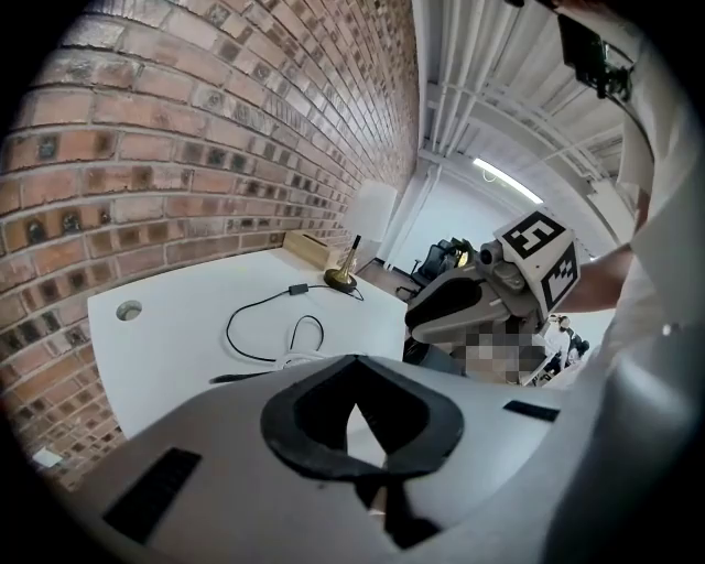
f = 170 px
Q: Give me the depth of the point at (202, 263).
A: That's 1.2 feet.
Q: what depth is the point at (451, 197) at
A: Roughly 10.1 feet.
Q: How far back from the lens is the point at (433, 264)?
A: It's 9.3 feet away.
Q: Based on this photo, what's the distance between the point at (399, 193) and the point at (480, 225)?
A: My estimate is 6.6 feet.
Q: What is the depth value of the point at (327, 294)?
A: Roughly 1.7 feet.
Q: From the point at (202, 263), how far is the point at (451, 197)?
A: I'd say 13.2 feet.
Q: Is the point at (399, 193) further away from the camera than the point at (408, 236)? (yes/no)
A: No.
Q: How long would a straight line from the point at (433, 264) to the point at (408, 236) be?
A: It comes to 3.3 feet.
